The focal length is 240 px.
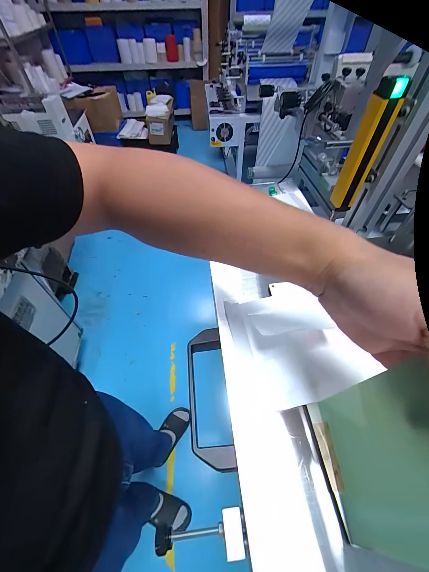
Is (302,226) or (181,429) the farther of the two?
(181,429)

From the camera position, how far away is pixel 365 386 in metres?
0.17

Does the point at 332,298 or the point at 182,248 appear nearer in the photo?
the point at 332,298

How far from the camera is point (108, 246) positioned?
2039mm

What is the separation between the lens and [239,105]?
1.79m

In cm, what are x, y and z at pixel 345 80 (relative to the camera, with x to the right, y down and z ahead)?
(31.7, -49.9, 58.9)

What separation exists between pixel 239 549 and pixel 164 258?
171.8cm

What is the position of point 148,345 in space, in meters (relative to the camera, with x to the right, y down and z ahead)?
(-0.413, 0.371, 1.519)

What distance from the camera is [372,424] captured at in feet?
0.54

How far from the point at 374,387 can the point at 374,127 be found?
0.36 meters

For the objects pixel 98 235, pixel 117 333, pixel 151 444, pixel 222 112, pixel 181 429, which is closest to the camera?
pixel 151 444

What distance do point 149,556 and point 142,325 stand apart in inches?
41.24

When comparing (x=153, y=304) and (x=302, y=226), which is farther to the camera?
(x=153, y=304)

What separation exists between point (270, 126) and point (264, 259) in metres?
1.92

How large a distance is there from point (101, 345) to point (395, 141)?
63.76 inches

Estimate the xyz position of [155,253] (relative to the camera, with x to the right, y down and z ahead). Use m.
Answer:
(-0.445, -0.245, 1.844)

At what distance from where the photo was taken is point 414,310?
11.0 cm

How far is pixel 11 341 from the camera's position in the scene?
223mm

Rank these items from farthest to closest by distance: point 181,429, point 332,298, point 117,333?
point 117,333 > point 181,429 > point 332,298

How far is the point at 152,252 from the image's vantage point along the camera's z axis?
185.6 centimetres

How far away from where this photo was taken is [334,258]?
15.5 cm

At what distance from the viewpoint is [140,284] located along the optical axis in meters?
1.77

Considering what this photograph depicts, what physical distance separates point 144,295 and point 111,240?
712 millimetres
